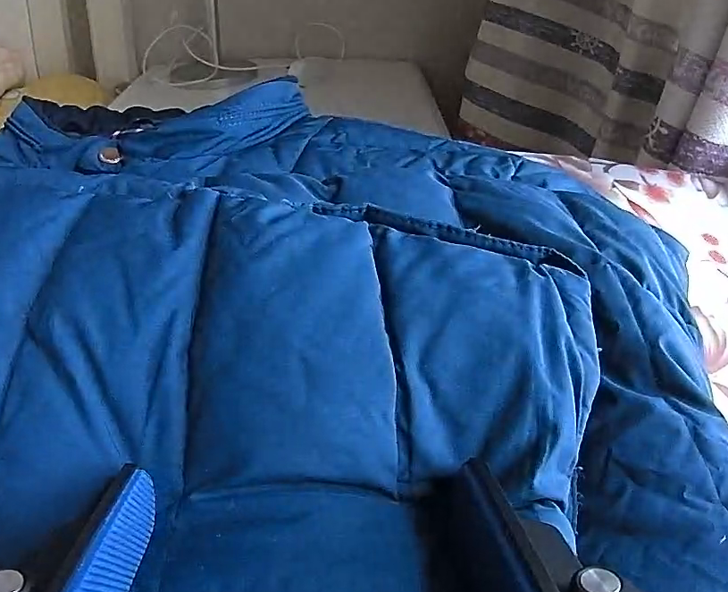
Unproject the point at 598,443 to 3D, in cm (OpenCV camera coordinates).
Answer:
(6.0, 3.6, 12.8)

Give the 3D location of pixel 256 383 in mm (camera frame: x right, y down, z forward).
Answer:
(-23, 19, 118)

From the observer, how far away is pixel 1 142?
280 mm

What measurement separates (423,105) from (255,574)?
79.2 cm

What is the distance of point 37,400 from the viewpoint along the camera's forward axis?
108mm

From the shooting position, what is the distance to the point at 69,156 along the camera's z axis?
0.262 metres

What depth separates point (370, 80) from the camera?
2.828 ft

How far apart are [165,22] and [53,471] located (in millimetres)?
986

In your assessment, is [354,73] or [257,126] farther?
[354,73]

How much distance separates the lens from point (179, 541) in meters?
0.098

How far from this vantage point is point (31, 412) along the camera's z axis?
0.106 metres

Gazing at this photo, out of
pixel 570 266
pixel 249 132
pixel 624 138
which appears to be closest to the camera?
pixel 570 266

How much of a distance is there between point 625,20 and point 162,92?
68.1 cm

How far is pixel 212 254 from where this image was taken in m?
0.142

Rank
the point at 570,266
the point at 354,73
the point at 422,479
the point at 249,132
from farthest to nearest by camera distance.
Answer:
1. the point at 354,73
2. the point at 249,132
3. the point at 570,266
4. the point at 422,479

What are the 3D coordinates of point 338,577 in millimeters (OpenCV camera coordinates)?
(-4, 53, 95)

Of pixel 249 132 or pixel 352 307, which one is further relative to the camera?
pixel 249 132

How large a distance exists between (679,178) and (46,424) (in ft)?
1.269

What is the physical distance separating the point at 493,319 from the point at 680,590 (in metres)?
0.081

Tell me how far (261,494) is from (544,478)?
0.197 ft

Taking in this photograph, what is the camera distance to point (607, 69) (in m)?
0.604

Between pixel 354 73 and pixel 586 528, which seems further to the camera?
pixel 354 73

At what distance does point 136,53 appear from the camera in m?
0.899
